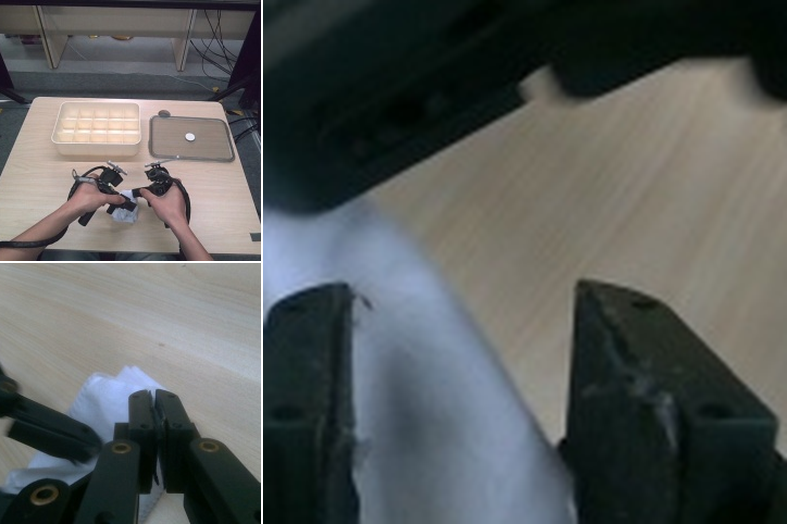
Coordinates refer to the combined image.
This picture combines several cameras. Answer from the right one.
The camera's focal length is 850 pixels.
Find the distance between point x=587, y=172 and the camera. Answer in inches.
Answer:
I'd estimate 8.2in.
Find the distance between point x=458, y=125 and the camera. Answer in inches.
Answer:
I'd estimate 3.8in.
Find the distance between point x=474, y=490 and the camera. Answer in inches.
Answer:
I'd estimate 3.8in.
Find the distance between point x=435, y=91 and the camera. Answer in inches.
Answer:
I'd estimate 3.7in.
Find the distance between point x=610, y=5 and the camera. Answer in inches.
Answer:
I'd estimate 3.4in.
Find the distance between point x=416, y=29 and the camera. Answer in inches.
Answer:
I'd estimate 3.6in.
